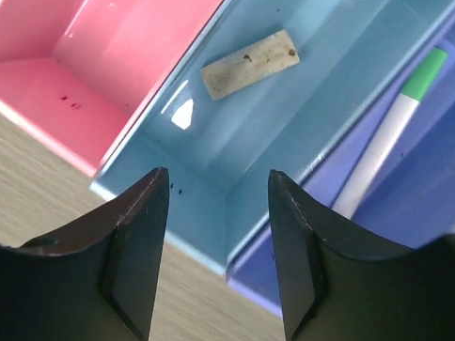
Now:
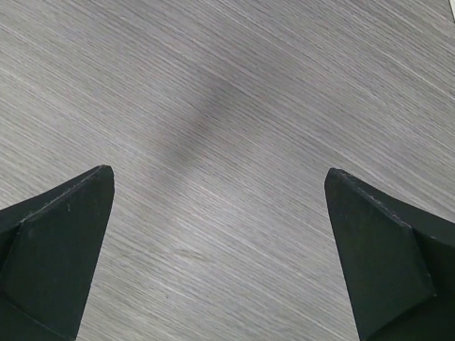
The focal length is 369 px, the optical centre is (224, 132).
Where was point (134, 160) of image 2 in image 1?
out of view
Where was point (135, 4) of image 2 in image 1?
hidden
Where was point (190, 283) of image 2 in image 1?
out of view
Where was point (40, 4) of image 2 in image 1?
hidden
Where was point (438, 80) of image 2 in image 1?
out of view
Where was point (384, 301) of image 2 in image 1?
on the gripper
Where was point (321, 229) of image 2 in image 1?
out of view
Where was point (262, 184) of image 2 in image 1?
out of view
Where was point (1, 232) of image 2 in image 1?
on the gripper
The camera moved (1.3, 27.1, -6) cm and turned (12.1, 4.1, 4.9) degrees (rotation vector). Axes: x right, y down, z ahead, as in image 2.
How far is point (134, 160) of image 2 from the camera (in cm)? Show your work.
Match in image 1: out of view, so can't triangulate
Depth ≈ 29.6 cm
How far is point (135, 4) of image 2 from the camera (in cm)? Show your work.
Match in image 1: hidden, so can't triangulate
Depth ≈ 29.1 cm
